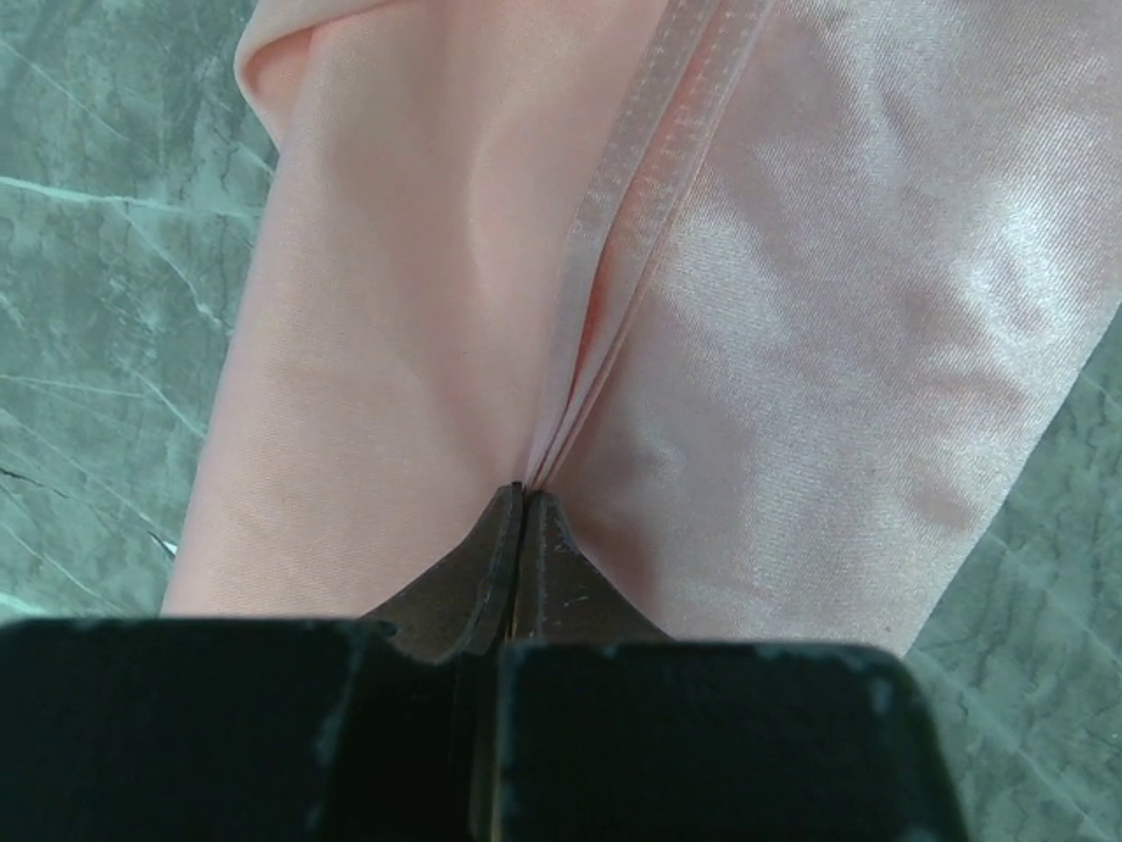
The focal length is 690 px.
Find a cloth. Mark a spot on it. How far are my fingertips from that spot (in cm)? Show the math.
Where the fingertips would meet: at (531, 507), depth: about 14.9 cm
Cloth: at (745, 276), depth: about 13.5 cm
Ahead = object depth - fingertip depth = 13.5 - 14.9 = -1.4 cm
Right of the fingertips: about 4.3 cm
Down from the fingertips: about -4.7 cm
Distance = sqrt(ahead^2 + right^2 + down^2) = sqrt((-1.4)^2 + 4.3^2 + (-4.7)^2) = 6.5 cm
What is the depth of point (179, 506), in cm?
17.0
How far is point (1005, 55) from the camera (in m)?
0.12
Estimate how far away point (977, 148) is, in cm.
12.5
